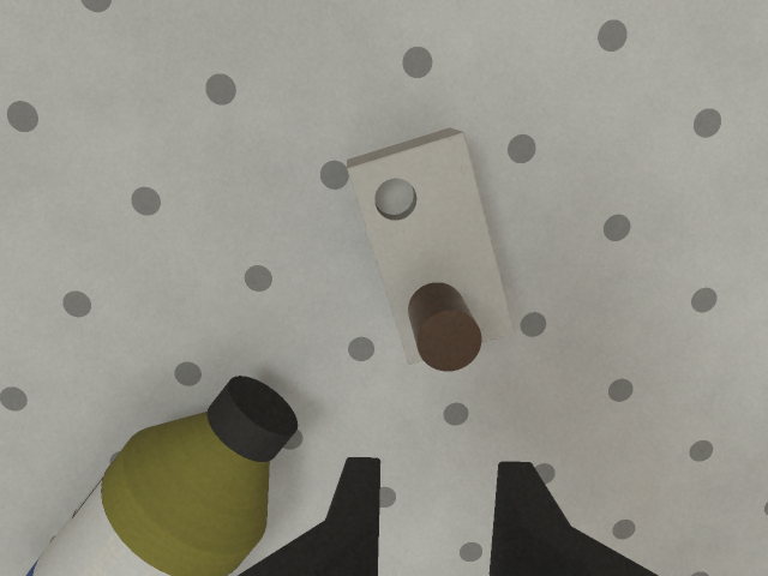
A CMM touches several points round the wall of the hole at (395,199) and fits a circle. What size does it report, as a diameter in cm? 1.4
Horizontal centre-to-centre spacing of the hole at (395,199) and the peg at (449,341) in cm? 4.1
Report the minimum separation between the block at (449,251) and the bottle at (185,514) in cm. 4.7
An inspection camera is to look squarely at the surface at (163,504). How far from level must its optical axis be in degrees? 51
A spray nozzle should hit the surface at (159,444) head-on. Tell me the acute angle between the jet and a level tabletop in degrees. 16
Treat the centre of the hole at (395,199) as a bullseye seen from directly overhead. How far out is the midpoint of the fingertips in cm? 3.6
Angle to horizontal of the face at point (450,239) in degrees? 0
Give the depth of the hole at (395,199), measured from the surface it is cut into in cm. 1.1
